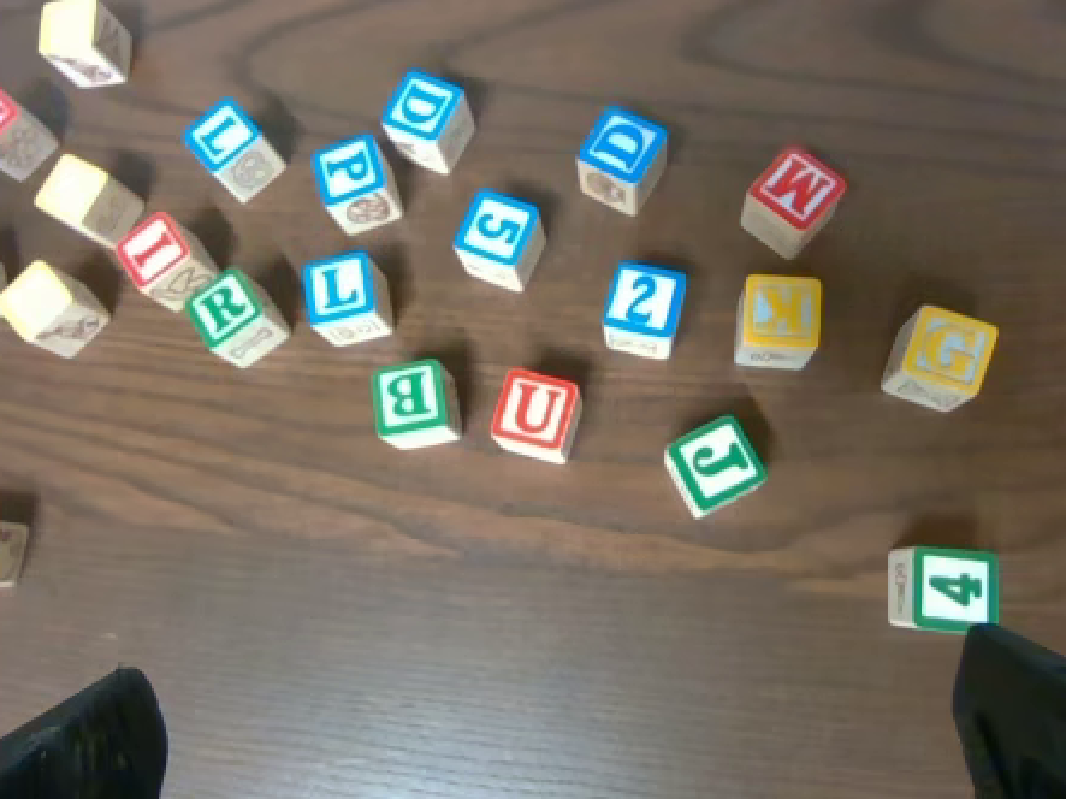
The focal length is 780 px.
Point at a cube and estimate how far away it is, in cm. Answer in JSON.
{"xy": [944, 340], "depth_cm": 30.7}
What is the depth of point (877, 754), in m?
0.307
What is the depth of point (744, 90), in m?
0.374
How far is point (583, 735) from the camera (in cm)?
32.4
